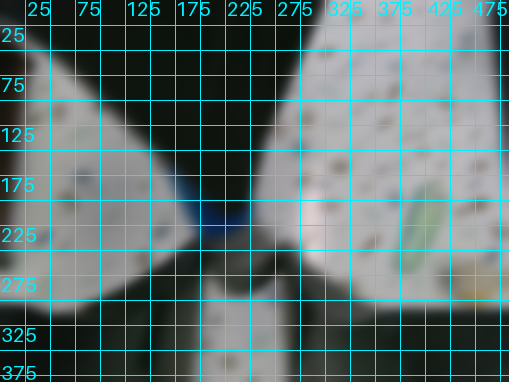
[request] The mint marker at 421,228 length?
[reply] 0.085 m
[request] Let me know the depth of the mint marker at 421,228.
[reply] 0.276 m
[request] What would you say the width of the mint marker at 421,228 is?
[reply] 0.025 m
